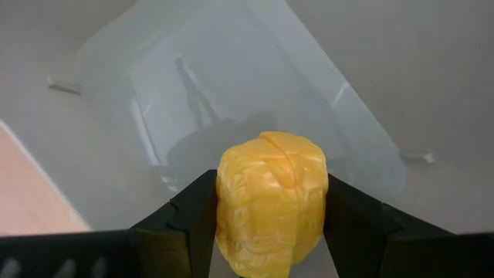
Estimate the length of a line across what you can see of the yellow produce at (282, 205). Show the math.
Actual size: about 3.7 cm
Edge pixels: (218, 205), (325, 205)
Size in pixels = 325 - 218 = 107 px
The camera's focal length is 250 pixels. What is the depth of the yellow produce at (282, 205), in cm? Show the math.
Depth = focal length * actual size / size in pixels = 250 * 3.7 / 107 = 8.6 cm
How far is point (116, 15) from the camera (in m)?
0.136
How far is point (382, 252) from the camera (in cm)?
6.1
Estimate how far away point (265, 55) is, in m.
0.137
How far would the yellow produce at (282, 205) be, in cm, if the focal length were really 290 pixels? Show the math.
Depth = focal length * actual size / size in pixels = 290 * 3.7 / 107 = 10.0 cm
